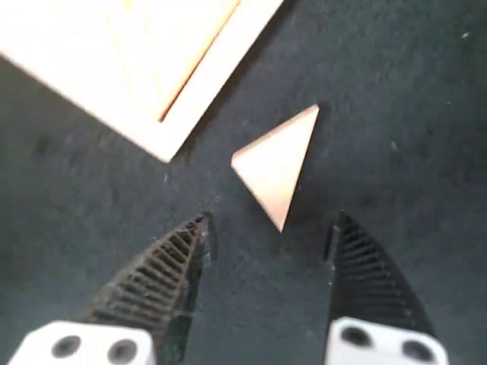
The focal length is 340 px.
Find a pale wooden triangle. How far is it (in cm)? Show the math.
Position in the image: (268, 165)
Edge pixels: (239, 150), (301, 169)
Apparent span = √((301 - 239)² + (169 - 150)²) = 65 px
Physical span ≈ 2.6 cm
Depth = focal length × physical span / apparent span = 340 × 2.6 / 65 = 13.6 cm
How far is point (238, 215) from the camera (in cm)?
15.2
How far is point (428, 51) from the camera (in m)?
0.125
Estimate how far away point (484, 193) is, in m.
0.149
